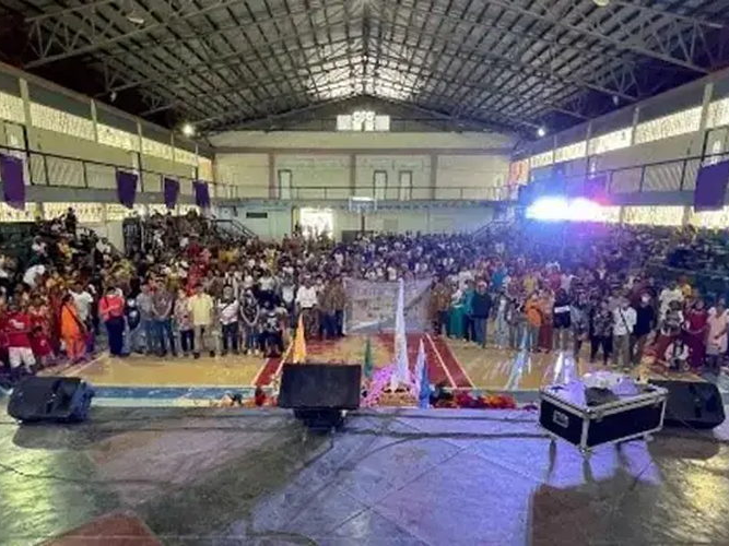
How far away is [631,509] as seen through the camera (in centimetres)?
298

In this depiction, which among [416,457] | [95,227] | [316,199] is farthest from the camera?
[316,199]

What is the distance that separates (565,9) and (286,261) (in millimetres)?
10451

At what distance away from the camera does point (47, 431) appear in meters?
3.79

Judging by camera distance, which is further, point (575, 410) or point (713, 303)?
point (713, 303)

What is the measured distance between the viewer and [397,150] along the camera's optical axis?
99.9ft

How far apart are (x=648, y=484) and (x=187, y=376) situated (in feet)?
23.2

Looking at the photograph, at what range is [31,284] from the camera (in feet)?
30.5

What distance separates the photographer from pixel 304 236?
95.0ft

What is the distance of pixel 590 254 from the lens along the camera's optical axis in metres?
15.3

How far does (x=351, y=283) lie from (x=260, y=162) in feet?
71.7

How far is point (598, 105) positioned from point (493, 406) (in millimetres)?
18907

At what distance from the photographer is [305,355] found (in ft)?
29.4

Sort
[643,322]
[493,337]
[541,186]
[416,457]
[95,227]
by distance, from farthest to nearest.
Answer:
1. [541,186]
2. [95,227]
3. [493,337]
4. [643,322]
5. [416,457]

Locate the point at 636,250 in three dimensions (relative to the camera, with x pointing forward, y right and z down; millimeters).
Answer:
(13629, 7594, -629)

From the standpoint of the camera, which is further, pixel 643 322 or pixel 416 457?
pixel 643 322

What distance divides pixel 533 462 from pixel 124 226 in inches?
686

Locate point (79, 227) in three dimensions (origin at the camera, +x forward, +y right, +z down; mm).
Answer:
(15020, -9181, -1461)

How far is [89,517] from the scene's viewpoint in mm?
2754

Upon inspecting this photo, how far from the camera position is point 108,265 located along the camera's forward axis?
12.2 m

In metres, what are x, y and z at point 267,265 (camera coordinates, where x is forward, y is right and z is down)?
(12.20, -2.51, -0.18)

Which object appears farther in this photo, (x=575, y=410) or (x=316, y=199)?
(x=316, y=199)

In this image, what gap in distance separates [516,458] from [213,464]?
2188 mm
